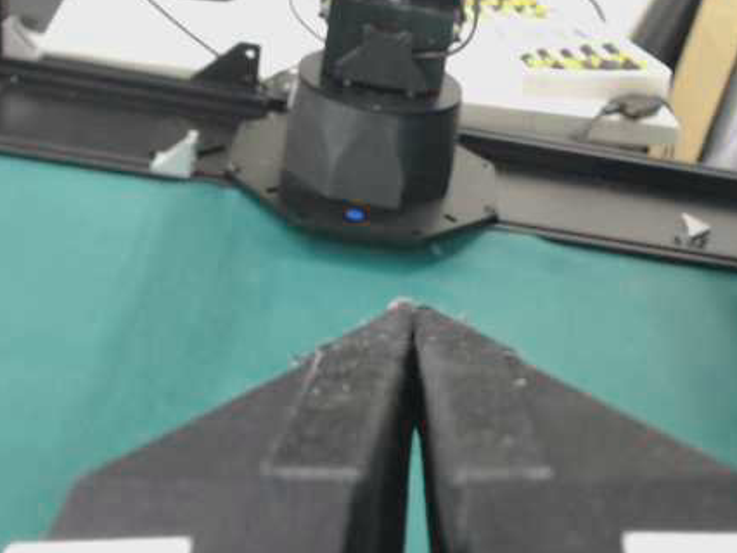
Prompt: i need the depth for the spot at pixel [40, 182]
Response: approximately 30.6 inches

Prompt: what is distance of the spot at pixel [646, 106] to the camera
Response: approximately 43.2 inches

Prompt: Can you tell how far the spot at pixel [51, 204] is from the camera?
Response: approximately 29.7 inches

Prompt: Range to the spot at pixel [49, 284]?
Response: approximately 26.5 inches

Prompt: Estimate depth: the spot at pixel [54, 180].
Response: approximately 30.8 inches

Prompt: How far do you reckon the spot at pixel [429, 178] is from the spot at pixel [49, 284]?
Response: approximately 10.4 inches

